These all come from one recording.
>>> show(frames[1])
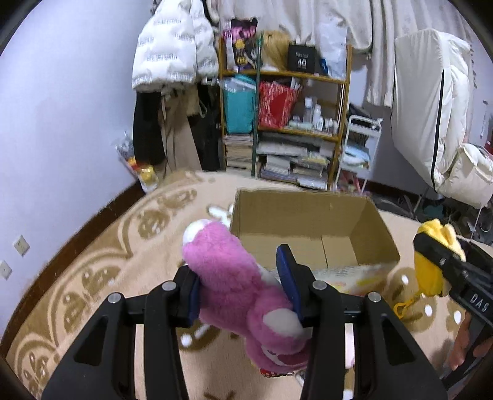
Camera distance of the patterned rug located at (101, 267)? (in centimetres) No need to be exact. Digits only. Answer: 30
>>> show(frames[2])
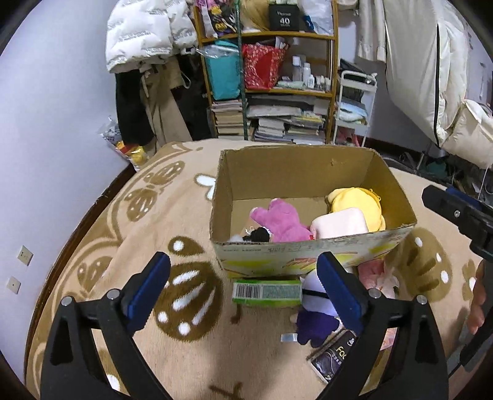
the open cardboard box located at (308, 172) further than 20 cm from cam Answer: Yes
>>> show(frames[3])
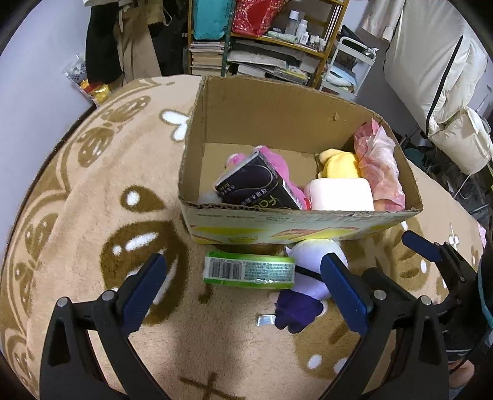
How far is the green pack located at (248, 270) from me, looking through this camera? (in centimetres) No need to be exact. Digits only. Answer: 15
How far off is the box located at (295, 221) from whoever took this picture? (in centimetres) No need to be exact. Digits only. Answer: 13
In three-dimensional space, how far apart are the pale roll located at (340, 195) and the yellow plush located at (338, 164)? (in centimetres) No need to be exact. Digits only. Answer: 7
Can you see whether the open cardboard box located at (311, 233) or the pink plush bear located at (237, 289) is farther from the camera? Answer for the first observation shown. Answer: open cardboard box
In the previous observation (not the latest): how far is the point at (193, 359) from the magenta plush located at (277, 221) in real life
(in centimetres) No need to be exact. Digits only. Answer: 22
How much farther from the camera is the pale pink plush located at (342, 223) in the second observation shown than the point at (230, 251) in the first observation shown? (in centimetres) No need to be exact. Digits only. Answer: 12
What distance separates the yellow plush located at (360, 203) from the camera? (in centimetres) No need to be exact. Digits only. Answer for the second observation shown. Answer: 25
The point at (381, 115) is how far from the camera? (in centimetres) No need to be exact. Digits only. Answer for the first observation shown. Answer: 92
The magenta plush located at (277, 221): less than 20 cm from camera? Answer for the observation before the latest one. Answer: No
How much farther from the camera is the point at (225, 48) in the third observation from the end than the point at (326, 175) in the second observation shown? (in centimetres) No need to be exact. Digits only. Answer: 48
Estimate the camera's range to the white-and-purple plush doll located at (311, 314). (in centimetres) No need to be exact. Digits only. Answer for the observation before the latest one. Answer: 18
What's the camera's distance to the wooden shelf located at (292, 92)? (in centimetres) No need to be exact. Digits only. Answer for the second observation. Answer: 84
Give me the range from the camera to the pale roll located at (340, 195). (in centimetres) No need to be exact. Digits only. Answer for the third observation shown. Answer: 17
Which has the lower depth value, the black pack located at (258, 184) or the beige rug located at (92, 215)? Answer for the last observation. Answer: black pack
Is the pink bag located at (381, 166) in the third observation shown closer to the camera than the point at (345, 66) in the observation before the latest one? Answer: Yes
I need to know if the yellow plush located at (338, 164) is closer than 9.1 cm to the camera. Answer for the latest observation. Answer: No
